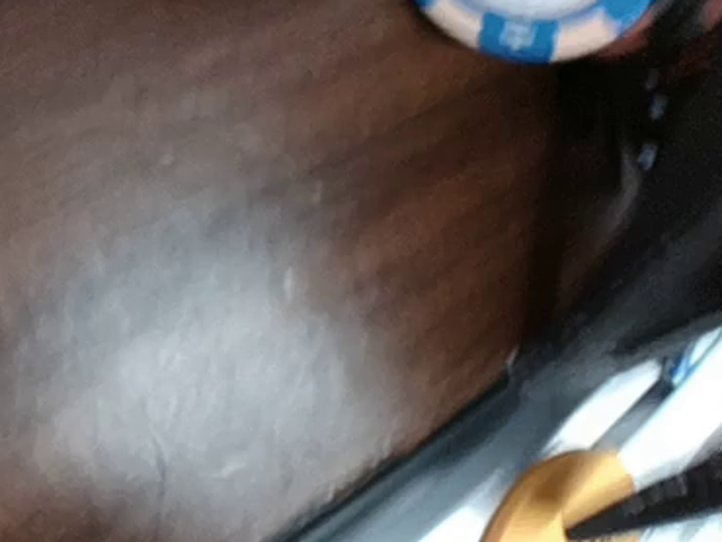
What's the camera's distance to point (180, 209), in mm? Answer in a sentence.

Along the camera's viewing axis, point (180, 209) is 76 mm out.

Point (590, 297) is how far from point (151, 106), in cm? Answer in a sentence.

Measured in 3D, the distance from point (151, 106) to point (590, 297) is 6.9 cm.

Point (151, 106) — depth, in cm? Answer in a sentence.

The estimated depth of point (151, 106) from the camera is 7.3 cm.

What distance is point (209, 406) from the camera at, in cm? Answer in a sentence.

Point (209, 406) sits 7.9 cm from the camera.

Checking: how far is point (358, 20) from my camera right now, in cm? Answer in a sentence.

The range from the camera to point (358, 20) is 8.7 cm.

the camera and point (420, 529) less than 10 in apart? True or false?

true

